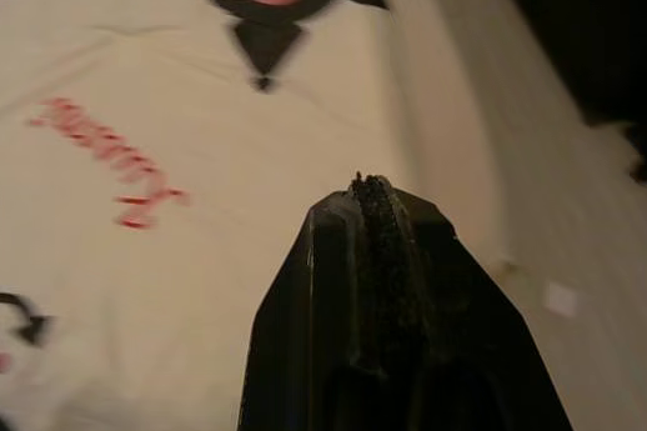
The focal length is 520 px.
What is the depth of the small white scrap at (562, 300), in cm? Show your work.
Real size: about 5.4 cm
Opposite edges: (545, 293), (576, 306)
Apparent size = sqrt((576 - 545)^2 + (306 - 293)^2) = 34 px
Distance = focal length * real size / apparent size = 520 * 5.4 / 34 = 82.6 cm
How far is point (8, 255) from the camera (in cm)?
33.3
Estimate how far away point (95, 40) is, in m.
0.44
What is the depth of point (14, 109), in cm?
39.7
